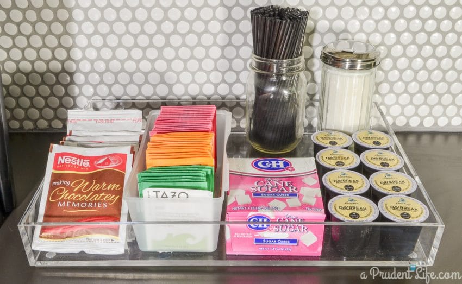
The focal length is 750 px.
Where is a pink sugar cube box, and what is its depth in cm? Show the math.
Position in the image: (274, 205)
Opposite edges: (257, 158), (290, 254)
Apparent size = √((290 − 257)² + (254 − 158)²) = 102 px
Actual size ≈ 10.3 cm
Depth = focal length × actual size / apparent size = 750 × 10.3 / 102 = 75.7 cm
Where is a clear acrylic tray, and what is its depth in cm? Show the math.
Position in the image: (220, 256)
Opposite edges: (21, 223), (435, 210)
Apparent size = √((435 − 21)² + (223 − 210)²) = 414 px
Actual size ≈ 42.4 cm
Depth = focal length × actual size / apparent size = 750 × 42.4 / 414 = 76.8 cm
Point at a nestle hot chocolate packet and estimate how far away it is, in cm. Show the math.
Position in the image: (84, 200)
Opposite edges: (69, 251), (98, 148)
Apparent size = √((98 − 69)² + (251 − 148)²) = 107 px
Actual size ≈ 11.2 cm
Depth = focal length × actual size / apparent size = 750 × 11.2 / 107 = 78.5 cm
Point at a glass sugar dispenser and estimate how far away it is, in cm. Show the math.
Position in the image: (347, 86)
Opposite edges: (341, 130), (353, 40)
Apparent size = √((353 − 341)² + (130 − 40)²) = 91 px
Actual size ≈ 10.7 cm
Depth = focal length × actual size / apparent size = 750 × 10.7 / 91 = 88.2 cm
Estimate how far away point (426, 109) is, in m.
0.972
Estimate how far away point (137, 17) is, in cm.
91.1
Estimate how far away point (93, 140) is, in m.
0.852
